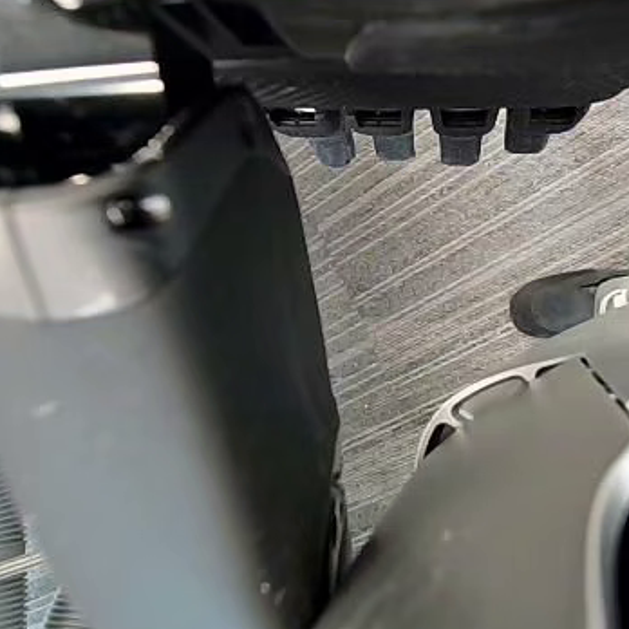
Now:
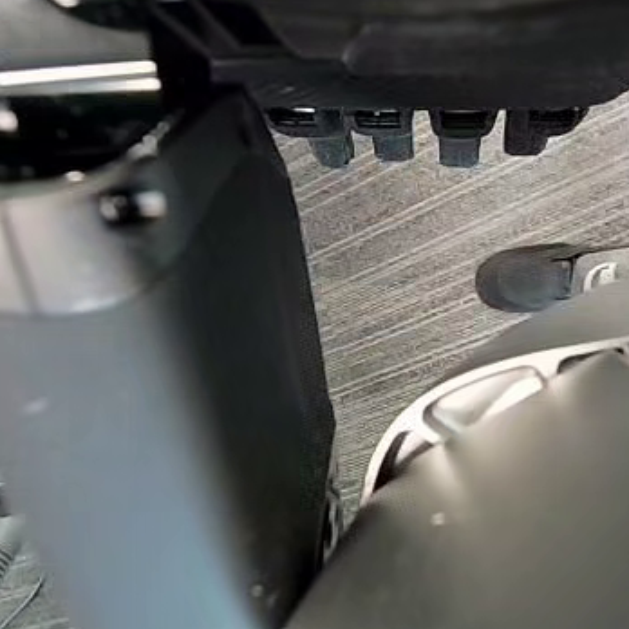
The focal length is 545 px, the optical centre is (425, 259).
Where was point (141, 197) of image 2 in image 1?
on the gripper
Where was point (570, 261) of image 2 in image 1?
[596, 286]
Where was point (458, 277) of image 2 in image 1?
[494, 308]
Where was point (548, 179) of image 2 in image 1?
[571, 210]
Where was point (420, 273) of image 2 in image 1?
[459, 307]
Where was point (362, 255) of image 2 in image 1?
[404, 294]
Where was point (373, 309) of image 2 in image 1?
[418, 344]
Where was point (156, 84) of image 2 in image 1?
on the gripper
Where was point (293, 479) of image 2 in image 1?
on the gripper
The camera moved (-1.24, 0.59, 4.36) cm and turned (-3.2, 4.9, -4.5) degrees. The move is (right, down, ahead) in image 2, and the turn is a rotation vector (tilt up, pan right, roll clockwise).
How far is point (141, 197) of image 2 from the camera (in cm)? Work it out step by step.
Match in image 1: it moves with the camera, so can't triangulate
Depth ≈ 4.4 cm
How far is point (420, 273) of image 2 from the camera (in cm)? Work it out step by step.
Match in image 1: (459, 307)
Lens distortion: small
Without the rotation = (459, 307) rotated by (3.2, -4.9, 4.5) degrees = (410, 277)
Parallax in x = 410 − 420 = -10 px
Pixels from centre = 410 − 425 = -15 px
Depth = (focal length × move right − pixels from centre × move ahead) / parallax = (545 × (-1.24) − (-15) × 4.36) / (-10) = (-675.8 − (-65.4)) / (-10) = -610.4 / (-10) = 61.0 cm
